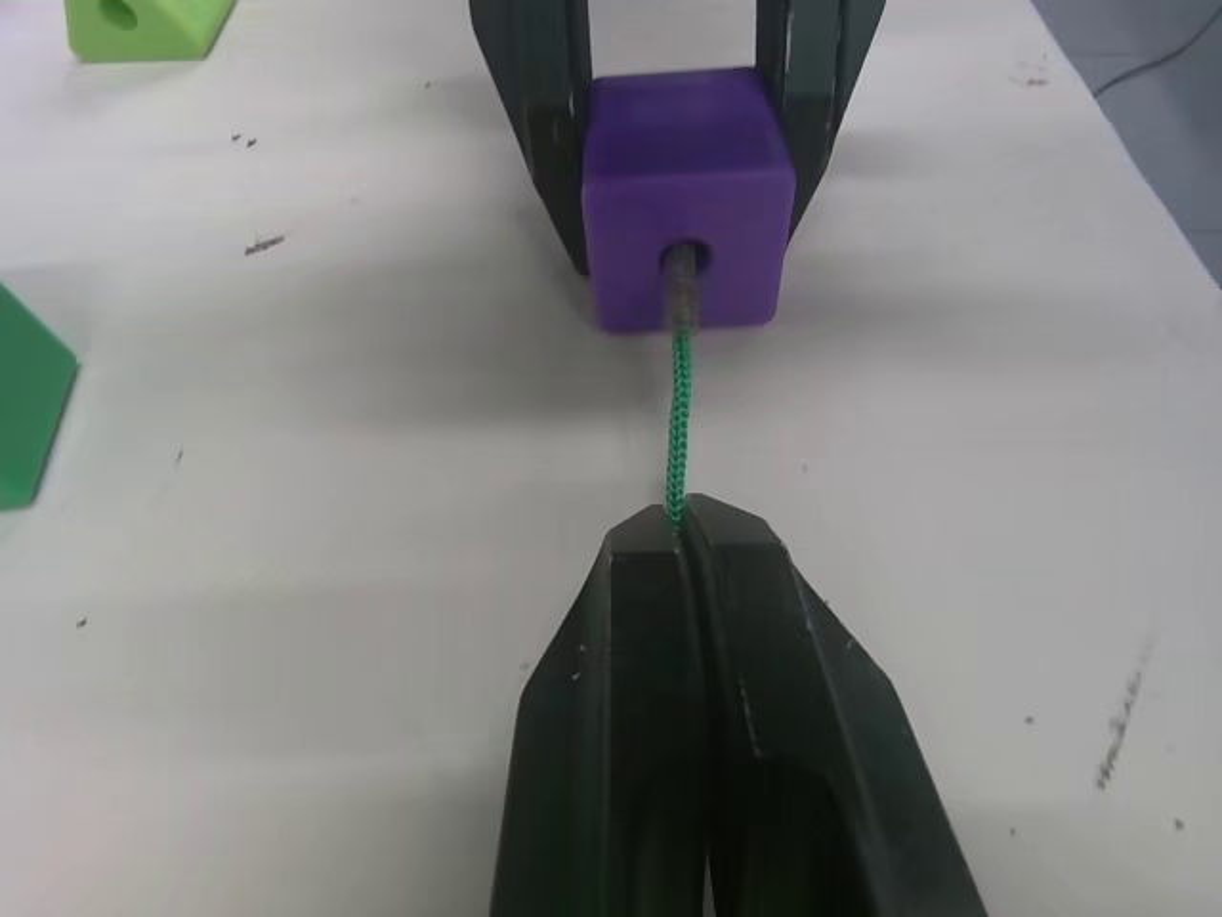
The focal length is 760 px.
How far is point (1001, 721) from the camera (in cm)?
9.0
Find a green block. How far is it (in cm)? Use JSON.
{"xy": [35, 363], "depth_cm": 11.7}
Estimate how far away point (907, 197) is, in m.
0.139
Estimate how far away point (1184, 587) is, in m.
0.097
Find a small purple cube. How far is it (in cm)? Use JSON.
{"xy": [690, 163], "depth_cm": 10.3}
